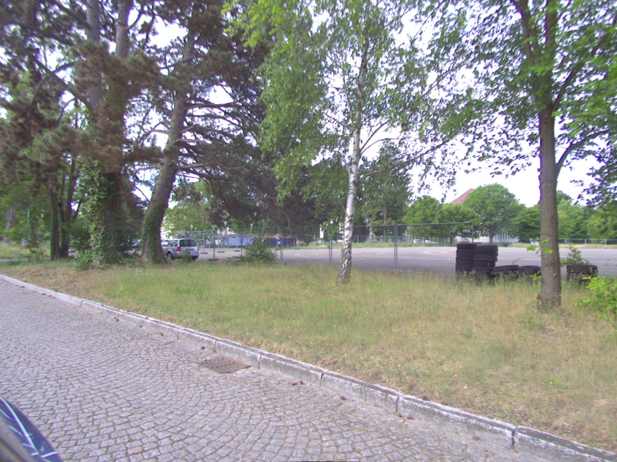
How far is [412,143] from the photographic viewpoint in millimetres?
10466

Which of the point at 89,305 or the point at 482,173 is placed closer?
the point at 482,173

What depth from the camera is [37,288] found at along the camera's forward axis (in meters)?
12.1

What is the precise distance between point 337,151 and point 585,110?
7062mm

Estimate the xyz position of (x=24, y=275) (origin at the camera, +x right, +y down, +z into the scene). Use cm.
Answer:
(-1102, 168, 1541)

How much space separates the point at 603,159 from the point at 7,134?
17693 mm

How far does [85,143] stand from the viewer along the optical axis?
9078 millimetres

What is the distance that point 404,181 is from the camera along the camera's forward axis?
1032 centimetres

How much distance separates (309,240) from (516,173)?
10.6 metres

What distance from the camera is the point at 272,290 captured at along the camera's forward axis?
9.48m

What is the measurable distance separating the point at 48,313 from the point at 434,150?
32.9ft

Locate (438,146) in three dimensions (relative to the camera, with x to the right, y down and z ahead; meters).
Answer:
(3.36, -2.11, 9.82)

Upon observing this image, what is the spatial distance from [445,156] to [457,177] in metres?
1.25

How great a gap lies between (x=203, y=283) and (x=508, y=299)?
23.1ft

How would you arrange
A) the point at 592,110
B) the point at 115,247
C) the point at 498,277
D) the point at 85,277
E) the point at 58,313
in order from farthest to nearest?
the point at 115,247 > the point at 85,277 > the point at 498,277 > the point at 58,313 > the point at 592,110

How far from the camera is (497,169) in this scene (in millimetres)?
7195

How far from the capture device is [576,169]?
625cm

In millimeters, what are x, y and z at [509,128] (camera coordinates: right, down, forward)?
(3376, -1676, 6336)

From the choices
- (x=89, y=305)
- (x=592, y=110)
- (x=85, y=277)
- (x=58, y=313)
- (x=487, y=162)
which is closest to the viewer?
(x=592, y=110)

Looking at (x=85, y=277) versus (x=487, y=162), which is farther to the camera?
(x=85, y=277)

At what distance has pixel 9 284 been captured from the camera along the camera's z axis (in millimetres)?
14372

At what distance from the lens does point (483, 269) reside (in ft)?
36.5

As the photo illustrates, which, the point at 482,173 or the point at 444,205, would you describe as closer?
the point at 482,173
